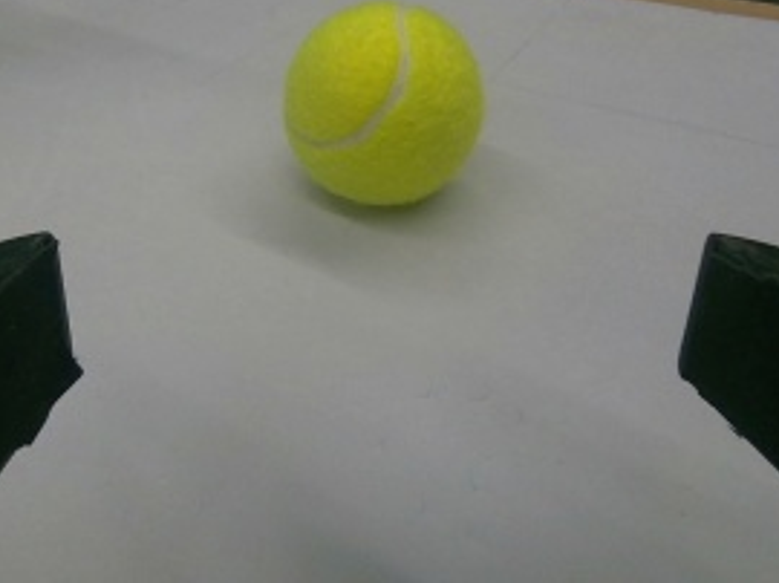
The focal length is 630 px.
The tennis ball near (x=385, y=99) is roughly 6.0 cm across.
